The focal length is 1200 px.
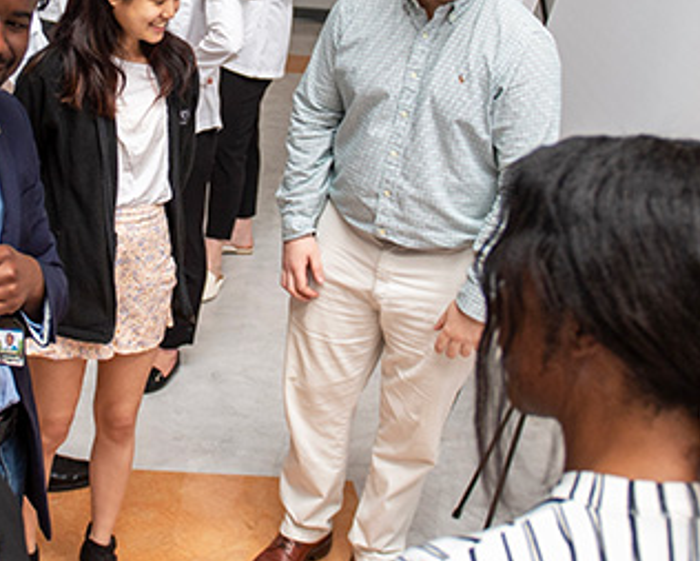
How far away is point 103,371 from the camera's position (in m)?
2.65

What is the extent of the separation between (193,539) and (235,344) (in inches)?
43.4

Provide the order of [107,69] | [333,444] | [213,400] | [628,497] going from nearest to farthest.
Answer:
[628,497], [107,69], [333,444], [213,400]

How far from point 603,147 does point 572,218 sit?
77 mm

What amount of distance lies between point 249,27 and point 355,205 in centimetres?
182

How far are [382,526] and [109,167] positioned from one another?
1.10 metres

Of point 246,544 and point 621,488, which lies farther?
point 246,544

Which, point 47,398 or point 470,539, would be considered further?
point 47,398

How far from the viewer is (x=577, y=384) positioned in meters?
1.00

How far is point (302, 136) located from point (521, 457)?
140 cm

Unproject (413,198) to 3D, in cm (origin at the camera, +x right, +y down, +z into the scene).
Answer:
(13, -17, 253)

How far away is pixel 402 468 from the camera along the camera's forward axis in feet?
9.35

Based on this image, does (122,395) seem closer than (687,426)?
No

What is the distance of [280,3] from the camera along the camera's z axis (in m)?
4.35

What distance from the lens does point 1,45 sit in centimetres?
175

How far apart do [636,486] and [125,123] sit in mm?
1715

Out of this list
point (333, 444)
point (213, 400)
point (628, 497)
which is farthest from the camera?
point (213, 400)

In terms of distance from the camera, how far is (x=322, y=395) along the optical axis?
283cm

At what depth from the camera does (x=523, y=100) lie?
7.94 ft

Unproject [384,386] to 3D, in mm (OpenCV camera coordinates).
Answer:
(79, 249, 2839)

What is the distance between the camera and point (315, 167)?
8.85 ft

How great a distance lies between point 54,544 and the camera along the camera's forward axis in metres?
2.93

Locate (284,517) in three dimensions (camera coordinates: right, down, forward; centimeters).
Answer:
(-17, 60, 306)
